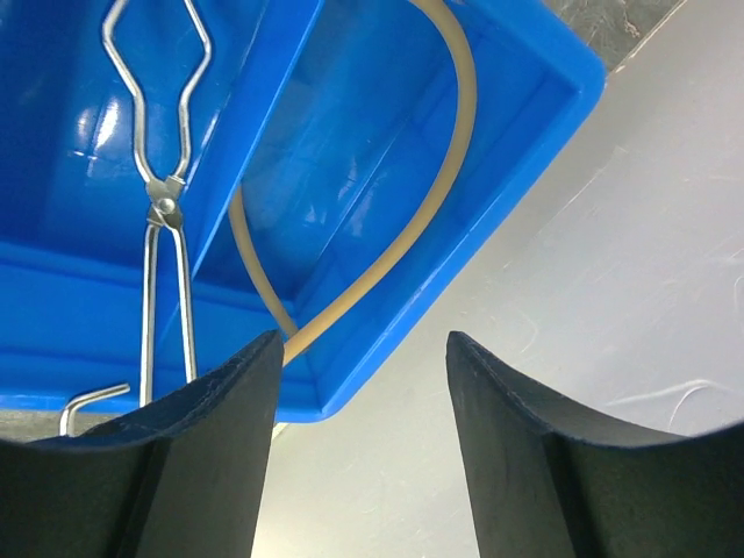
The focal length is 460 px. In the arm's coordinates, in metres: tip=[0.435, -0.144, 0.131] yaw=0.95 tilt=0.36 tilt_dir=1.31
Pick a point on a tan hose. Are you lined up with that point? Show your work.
Tan hose: pixel (466, 66)
Where the gripper would land: (289, 177)
Error right in the image ≈ 0.065 m
Error up in the image ≈ 0.060 m
Image right, in the arm's axes = (cos(yaw), sin(yaw)) = (cos(0.95), sin(0.95)) = (0.582, 0.813)
Image up, in the arm's axes = (-sin(yaw), cos(yaw)) = (-0.813, 0.582)
Move = error right × image right + error up × image up = 0.065 × (0.582, 0.813) + 0.060 × (-0.813, 0.582) = (-0.011, 0.088) m
Target = tip + move = (0.435, -0.144) + (-0.011, 0.088) = (0.424, -0.056) m
Length of the move = √((-0.011)² + 0.088²) = 0.089 m
Lined up (within 0.02 m)? 0.089 ≥ 0.02, so no
